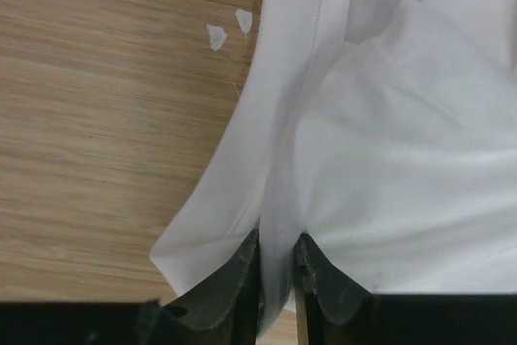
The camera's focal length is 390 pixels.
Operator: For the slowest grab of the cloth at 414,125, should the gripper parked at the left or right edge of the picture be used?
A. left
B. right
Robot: A
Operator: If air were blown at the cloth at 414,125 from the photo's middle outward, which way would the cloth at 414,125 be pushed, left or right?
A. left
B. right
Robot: B
